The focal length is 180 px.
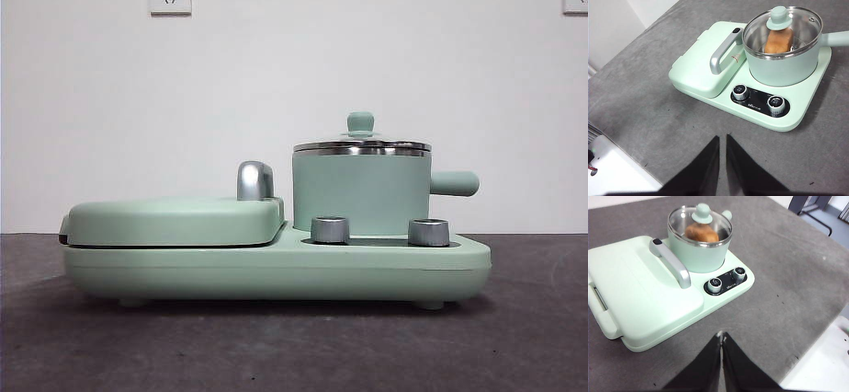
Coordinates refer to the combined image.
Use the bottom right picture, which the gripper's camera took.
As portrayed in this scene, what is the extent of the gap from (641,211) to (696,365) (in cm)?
74.5

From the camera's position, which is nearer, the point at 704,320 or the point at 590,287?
the point at 590,287

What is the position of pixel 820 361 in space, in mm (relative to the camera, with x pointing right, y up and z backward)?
(236, -161, -445)

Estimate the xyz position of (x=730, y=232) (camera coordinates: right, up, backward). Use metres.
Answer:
(0.021, 0.154, -0.464)

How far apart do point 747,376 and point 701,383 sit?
18 mm

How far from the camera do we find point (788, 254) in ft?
2.310

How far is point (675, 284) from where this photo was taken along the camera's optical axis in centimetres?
39.0

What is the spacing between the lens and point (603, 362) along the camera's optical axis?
35.3cm

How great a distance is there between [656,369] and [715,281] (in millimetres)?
222

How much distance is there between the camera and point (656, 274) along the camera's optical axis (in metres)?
0.396

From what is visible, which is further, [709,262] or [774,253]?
[774,253]

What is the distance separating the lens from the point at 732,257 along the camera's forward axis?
533mm

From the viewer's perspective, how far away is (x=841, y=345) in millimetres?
486

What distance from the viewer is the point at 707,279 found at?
46.1 centimetres

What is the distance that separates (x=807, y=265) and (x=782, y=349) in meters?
0.380

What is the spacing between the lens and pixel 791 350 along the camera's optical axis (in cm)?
44.8

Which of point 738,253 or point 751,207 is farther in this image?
point 751,207

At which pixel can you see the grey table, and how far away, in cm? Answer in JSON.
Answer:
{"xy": [783, 278], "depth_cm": 61.4}
